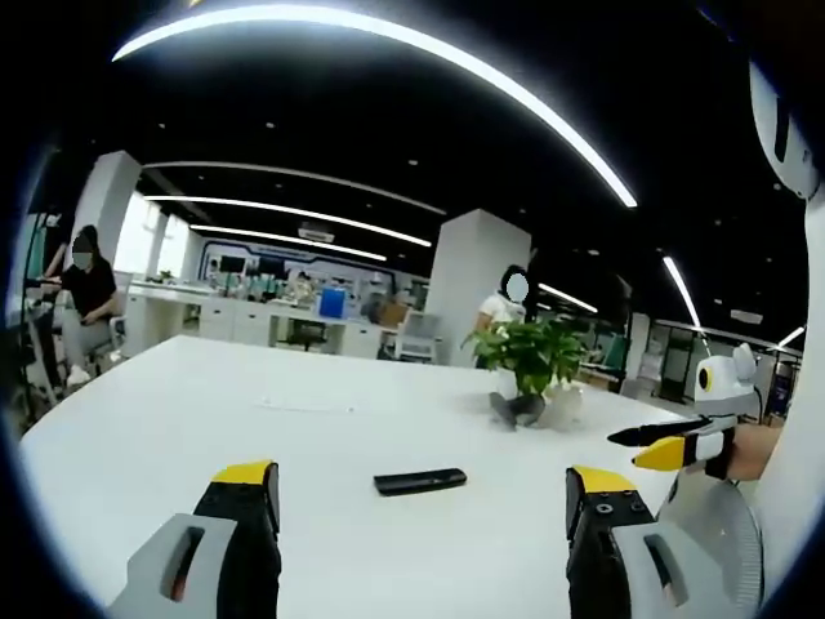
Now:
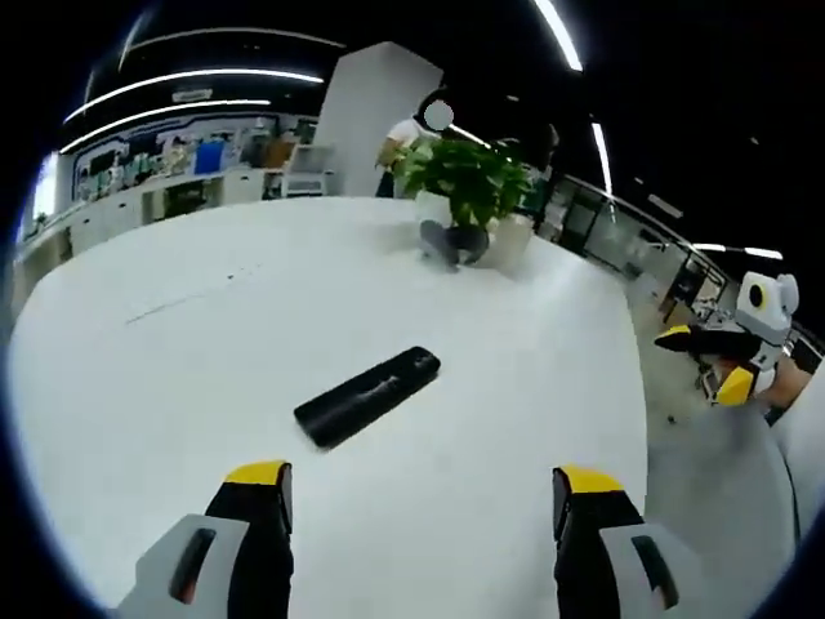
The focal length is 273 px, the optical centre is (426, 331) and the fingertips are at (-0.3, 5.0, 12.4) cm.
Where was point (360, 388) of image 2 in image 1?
[414, 478]
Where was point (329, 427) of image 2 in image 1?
[390, 489]
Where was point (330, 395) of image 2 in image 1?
[397, 476]
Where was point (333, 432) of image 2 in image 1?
[391, 491]
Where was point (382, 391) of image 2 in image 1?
[425, 483]
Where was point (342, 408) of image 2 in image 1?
[400, 482]
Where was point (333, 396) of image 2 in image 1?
[398, 477]
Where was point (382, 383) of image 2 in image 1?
[427, 479]
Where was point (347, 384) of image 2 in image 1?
[408, 475]
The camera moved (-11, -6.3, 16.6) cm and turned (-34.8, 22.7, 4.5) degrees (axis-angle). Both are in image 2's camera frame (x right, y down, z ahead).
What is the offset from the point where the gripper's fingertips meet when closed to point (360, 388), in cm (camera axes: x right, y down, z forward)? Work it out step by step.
Same point in image 1: (414, 478)
Lens distortion: too large to triangulate
Estimated depth ~ 22.1 cm
Right of the camera ~ -5.6 cm
Down from the camera ~ 4.8 cm
Offset = (right, down, depth) - fingertips = (-5.6, 4.8, 22.1) - (-0.3, 5.0, 12.4) = (-5.3, -0.2, 9.7) cm
Is that point where the fingertips would close? no
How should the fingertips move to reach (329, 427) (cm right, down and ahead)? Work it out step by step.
Same point in image 1: (390, 489)
Lens distortion: too large to triangulate
Estimated depth ~ 18.4 cm
Right of the camera ~ -7.2 cm
Down from the camera ~ 7.1 cm
Offset = (right, down, depth) - fingertips = (-7.2, 7.1, 18.4) - (-0.3, 5.0, 12.4) = (-6.9, 2.1, 6.0) cm
Is that point where the fingertips would close? no
